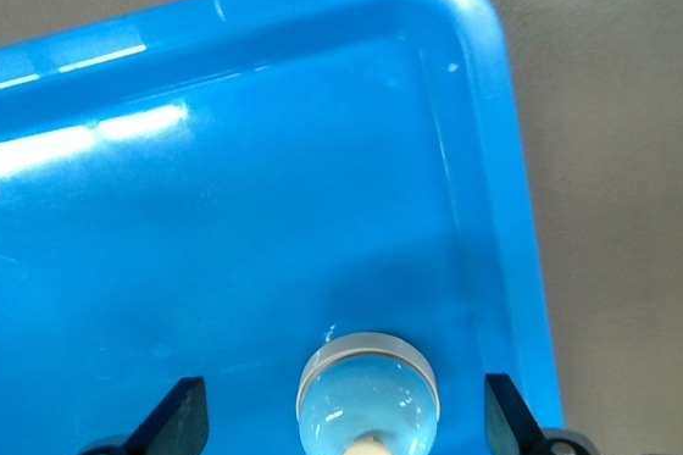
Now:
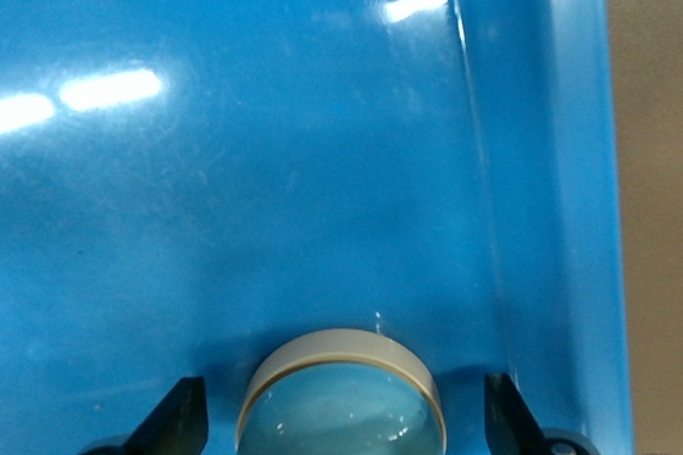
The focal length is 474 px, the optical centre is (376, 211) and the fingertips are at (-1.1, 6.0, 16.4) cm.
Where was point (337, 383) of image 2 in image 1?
[364, 369]
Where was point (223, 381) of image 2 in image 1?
[285, 370]
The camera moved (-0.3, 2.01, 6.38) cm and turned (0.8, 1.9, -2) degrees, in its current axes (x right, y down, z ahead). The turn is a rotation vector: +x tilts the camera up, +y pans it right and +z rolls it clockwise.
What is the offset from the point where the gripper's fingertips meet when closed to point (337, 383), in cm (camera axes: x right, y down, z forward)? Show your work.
Match in image 1: (364, 369)
Lens distortion: small
With the camera's turn undone = (364, 369) rotated by (-0.8, -1.9, 2) degrees = (342, 376)
Parallax in y = 376 - 383 = -7 px, too small to triangulate
Depth by eye ≈ 12.9 cm
Right of the camera = (x - centre x) · depth / focal length = (337 - 376) · 12.9 / 474 = -1.1 cm
Down from the camera = (y - centre y) · depth / focal length = (383 - 211) · 12.9 / 474 = 4.7 cm
Offset = (right, down, depth) - fingertips = (-1.1, 4.7, 12.9) - (-1.1, 6.0, 16.4) = (0.0, -1.3, -3.5) cm
Would closing now pinch that exact spot? maybe
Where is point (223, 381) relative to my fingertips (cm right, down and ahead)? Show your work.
Match in image 1: (285, 370)
Lens distortion: small
With the camera's turn undone = (285, 370) rotated by (-0.8, -1.9, 2) degrees = (262, 375)
Parallax in x = 262 - 223 = 39 px
Pixels from centre = 262 - 376 = -114 px
Depth = (focal length · move right - pixels from centre · move ahead) / parallax = (474 · (-0.3) - (-114) · 6.38) / 39 = (-142.2 - (-727.32)) / 39 = 585.12 / 39 = 15.0 cm
Right of the camera = (x - centre x) · depth / focal length = (223 - 376) · 15.0 / 474 = -4.8 cm
Down from the camera = (y - centre y) · depth / focal length = (381 - 211) · 15.0 / 474 = 5.4 cm
Offset = (right, down, depth) - fingertips = (-4.8, 5.4, 15.0) - (-1.1, 6.0, 16.4) = (-3.7, -0.6, -1.4) cm
Would closing now pinch that exact spot? maybe
